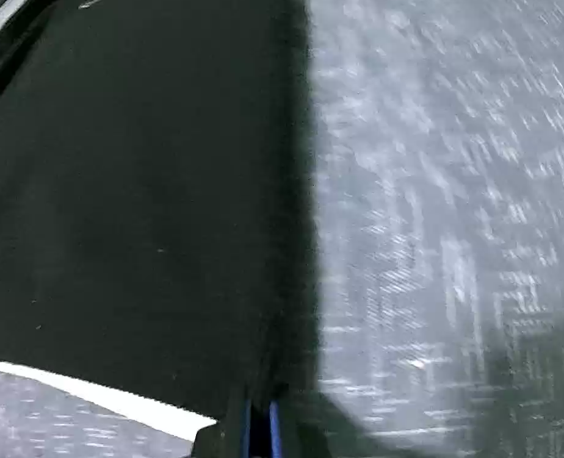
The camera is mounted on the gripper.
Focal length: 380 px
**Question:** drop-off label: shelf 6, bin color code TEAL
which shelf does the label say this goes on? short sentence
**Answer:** The label says it goes on shelf 6.

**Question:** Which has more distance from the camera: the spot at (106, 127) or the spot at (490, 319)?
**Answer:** The spot at (106, 127)

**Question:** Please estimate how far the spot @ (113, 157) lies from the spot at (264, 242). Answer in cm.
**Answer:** 11.9cm

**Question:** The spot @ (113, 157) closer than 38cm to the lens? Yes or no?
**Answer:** Yes

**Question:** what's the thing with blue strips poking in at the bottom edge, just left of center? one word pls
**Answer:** Gripper

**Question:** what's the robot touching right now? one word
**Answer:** Fabric

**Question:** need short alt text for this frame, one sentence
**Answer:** A black piece of cloth with a white strip along its lower edge lies on a grey patterned surface, with gripper tips at the bottom.

